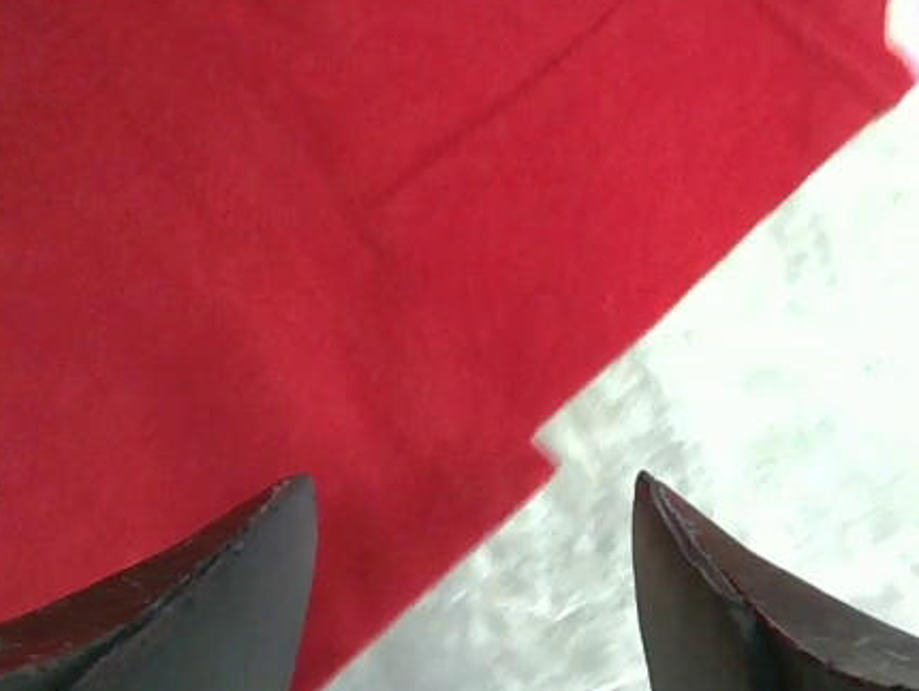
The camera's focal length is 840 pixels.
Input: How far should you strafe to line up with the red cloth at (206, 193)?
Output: left by 0.057 metres
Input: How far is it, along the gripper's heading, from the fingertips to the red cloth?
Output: approximately 0.064 metres
